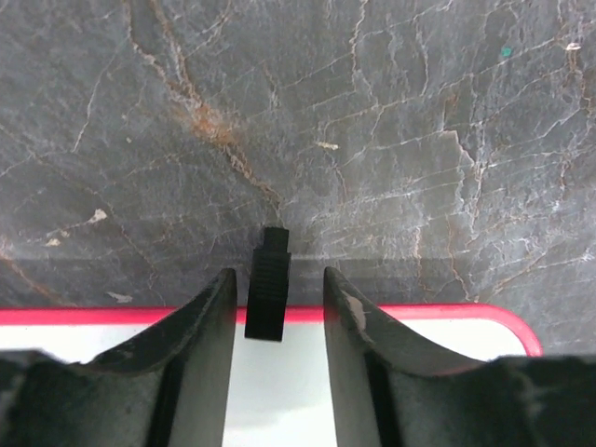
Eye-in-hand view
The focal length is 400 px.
distance camera the small black clip near <270, 289>
I need it in centimetres. No need to be exact. Reply in plain English.
=> The range from the camera to the small black clip near <270, 289> is 14 cm.
How far off is pixel <404, 141> from whoever took this picture, in centimetres? No need to be exact. Reply in plain English.
=> Pixel <404, 141> appears at a camera distance of 13 cm.
Is pixel <142, 214> nearer to the camera than pixel <247, 371>, or the other way round? Reply in plain English.
=> Out of pixel <247, 371> and pixel <142, 214>, closest to the camera is pixel <142, 214>.
what is distance of pixel <344, 32> to the camera
I need it in centimetres. No need to be exact. Reply in plain English.
=> From where the picture was taken, pixel <344, 32> is about 11 cm away.
